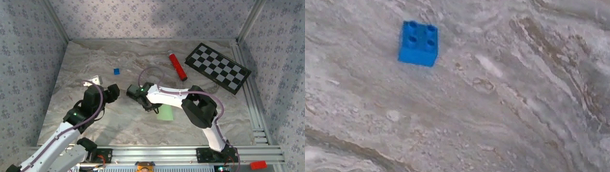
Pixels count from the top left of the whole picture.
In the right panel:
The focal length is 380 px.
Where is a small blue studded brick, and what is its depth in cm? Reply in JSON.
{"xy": [419, 43], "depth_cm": 33.0}
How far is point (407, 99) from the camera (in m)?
0.323
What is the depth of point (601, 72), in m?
0.439
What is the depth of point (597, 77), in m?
0.431
